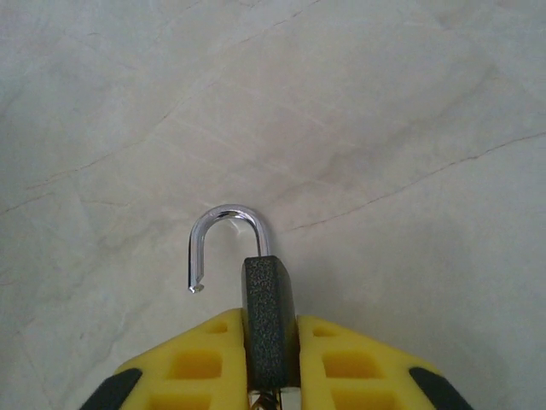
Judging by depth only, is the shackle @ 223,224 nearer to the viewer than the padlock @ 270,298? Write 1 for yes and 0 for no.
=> 0
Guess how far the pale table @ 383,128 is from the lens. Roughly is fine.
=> 105 mm
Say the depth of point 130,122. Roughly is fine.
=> 145 mm
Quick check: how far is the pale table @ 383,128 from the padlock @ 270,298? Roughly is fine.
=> 64 mm
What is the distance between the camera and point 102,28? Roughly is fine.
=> 161 mm
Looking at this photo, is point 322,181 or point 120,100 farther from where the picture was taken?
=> point 120,100
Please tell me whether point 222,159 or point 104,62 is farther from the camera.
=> point 104,62
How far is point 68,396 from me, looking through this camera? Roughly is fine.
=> 137 mm
